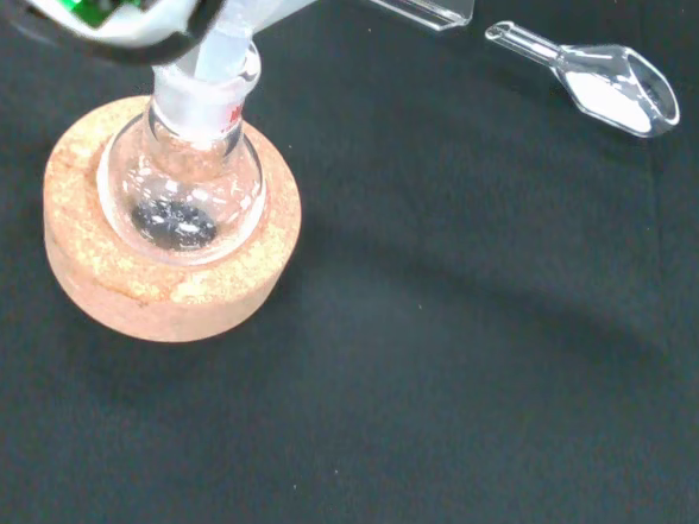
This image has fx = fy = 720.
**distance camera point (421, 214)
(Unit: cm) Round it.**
Approx. 30 cm.

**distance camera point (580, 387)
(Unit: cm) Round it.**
Approx. 29 cm.

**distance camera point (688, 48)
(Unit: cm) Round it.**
Approx. 43 cm.

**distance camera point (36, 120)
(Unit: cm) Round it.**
Approx. 26 cm.

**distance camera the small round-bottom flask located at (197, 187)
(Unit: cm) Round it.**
Approx. 21 cm.

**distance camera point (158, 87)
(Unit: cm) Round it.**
Approx. 19 cm.

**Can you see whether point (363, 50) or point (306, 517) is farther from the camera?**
Point (363, 50).

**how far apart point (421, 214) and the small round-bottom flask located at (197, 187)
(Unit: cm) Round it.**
Approx. 11 cm.

